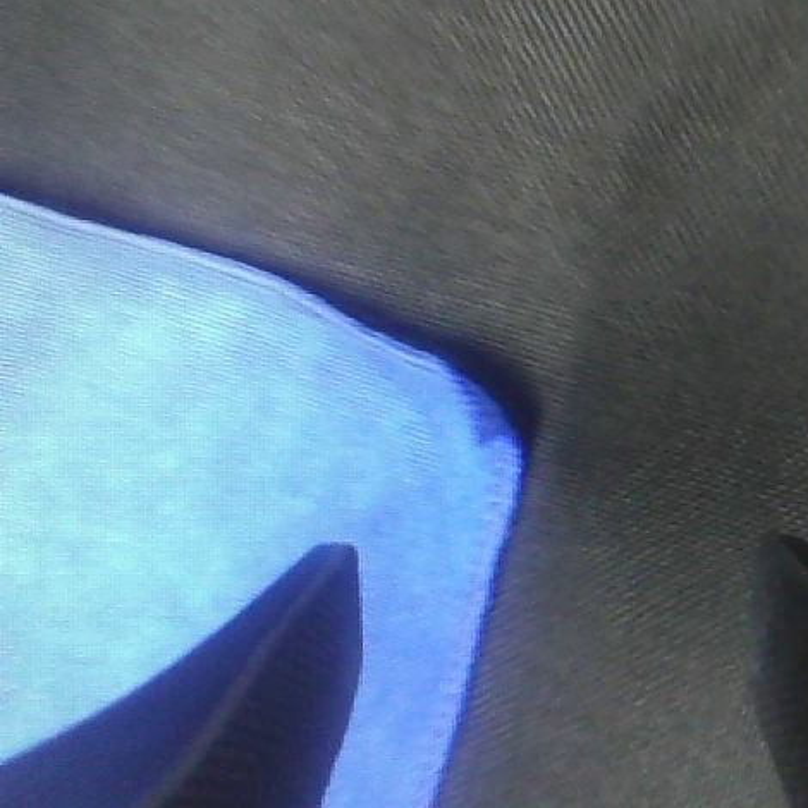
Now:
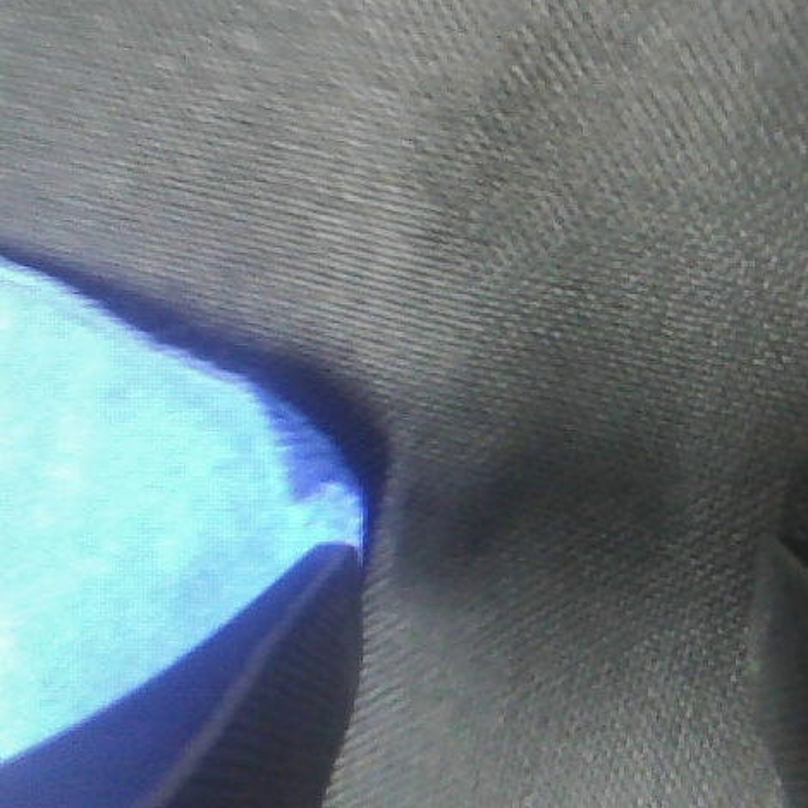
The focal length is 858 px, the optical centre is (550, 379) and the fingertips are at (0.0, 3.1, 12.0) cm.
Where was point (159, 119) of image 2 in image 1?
[368, 156]
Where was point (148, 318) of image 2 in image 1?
[353, 310]
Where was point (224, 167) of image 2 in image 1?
[417, 194]
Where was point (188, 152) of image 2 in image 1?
[389, 181]
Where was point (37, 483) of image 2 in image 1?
[257, 437]
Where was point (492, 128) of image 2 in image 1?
[631, 166]
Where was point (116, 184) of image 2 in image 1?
[331, 206]
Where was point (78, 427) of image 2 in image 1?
[293, 393]
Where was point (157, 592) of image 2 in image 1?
[350, 524]
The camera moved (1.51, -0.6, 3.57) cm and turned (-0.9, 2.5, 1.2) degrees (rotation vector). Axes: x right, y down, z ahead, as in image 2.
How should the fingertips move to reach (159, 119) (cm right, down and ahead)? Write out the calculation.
In image 1: (368, 156)
Lens distortion: small
Without the rotation = (368, 156) rotated by (0.9, -2.5, -1.2) degrees = (323, 143)
Shift in x = 323 - 159 = 164 px
Pixels from centre = 323 - 550 = -227 px
Depth = (focal length * move right - pixels from centre * move ahead) / shift = (858 * 1.51 - (-227) * 3.57) / 164 = (1295.58 - (-810.39)) / 164 = 2105.97 / 164 = 12.8 cm
Right of the camera = (x - centre x) * depth / focal length = (159 - 550) * 12.8 / 858 = -5.8 cm
Down from the camera = (y - centre y) * depth / focal length = (119 - 379) * 12.8 / 858 = -3.9 cm
Offset = (right, down, depth) - fingertips = (-5.8, -3.9, 12.8) - (0.0, 3.1, 12.0) = (-5.8, -7.0, 0.8) cm
Would the fingertips close on that exact spot? no
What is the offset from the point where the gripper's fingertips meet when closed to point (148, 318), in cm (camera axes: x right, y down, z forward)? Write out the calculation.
In image 1: (353, 310)
Lens distortion: small
Without the rotation = (353, 310) rotated by (0.9, -2.5, -1.2) degrees = (311, 300)
Shift in x = 311 - 148 = 163 px
Pixels from centre = 311 - 550 = -239 px
Depth = (focal length * move right - pixels from centre * move ahead) / shift = (858 * 1.51 - (-239) * 3.57) / 163 = (1295.58 - (-853.23)) / 163 = 2148.81 / 163 = 13.2 cm
Right of the camera = (x - centre x) * depth / focal length = (148 - 550) * 13.2 / 858 = -6.2 cm
Down from the camera = (y - centre y) * depth / focal length = (318 - 379) * 13.2 / 858 = -0.9 cm
Offset = (right, down, depth) - fingertips = (-6.2, -0.9, 13.2) - (0.0, 3.1, 12.0) = (-6.2, -4.0, 1.2) cm
Would the fingertips close on that exact spot? no
